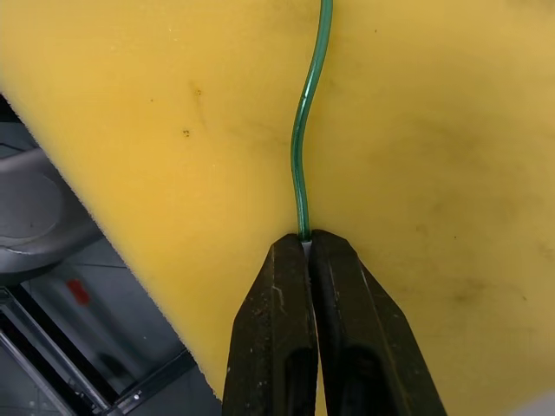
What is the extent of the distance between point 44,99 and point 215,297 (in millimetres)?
75

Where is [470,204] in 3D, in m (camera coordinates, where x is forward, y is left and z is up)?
(0.096, -0.055, 0.001)

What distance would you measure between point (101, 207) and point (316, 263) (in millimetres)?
64

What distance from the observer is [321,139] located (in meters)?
0.095

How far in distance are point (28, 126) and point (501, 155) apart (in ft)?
0.451

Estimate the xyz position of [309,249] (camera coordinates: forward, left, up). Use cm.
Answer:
(9.1, -0.8, -1.2)

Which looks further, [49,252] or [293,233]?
[49,252]

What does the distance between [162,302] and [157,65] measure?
0.222ft

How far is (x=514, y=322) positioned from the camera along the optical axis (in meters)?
0.098

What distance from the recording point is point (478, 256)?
0.097 metres

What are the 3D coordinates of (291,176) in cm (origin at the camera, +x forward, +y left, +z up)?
(9.4, -0.4, 0.8)

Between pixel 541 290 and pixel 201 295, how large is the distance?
9.7 centimetres

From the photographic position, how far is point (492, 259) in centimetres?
9.7

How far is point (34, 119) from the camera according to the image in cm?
9.7

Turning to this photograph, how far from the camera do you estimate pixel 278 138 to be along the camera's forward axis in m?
0.094

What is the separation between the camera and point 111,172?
0.316 ft

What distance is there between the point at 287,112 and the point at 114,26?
5.4 centimetres

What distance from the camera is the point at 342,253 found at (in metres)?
0.083

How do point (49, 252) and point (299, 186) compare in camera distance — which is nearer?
point (299, 186)

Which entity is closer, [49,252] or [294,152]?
[294,152]

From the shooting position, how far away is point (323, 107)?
0.310ft
